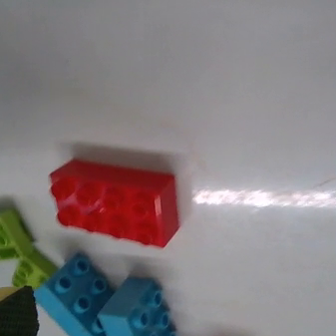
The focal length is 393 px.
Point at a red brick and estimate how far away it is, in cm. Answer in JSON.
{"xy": [116, 200], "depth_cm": 18.8}
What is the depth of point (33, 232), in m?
0.256
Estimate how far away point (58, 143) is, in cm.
21.4
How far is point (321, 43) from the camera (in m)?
0.143
